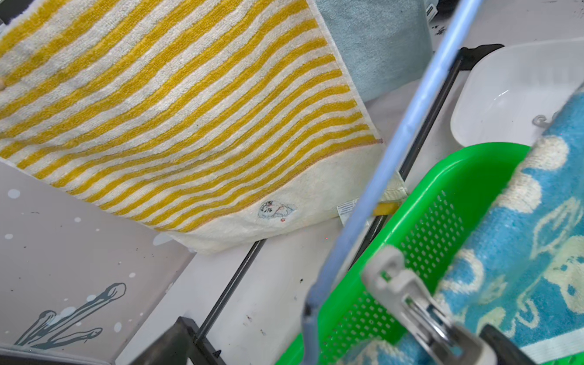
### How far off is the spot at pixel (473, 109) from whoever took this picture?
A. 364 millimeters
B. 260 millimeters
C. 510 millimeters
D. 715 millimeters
A

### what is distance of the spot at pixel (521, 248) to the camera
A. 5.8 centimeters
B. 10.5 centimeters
B

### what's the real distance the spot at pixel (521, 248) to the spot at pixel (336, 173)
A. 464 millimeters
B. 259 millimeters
B

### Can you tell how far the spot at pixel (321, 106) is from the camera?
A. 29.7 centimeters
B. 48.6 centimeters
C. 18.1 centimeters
A

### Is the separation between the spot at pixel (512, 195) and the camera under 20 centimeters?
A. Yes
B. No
A

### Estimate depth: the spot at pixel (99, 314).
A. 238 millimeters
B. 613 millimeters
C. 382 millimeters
B

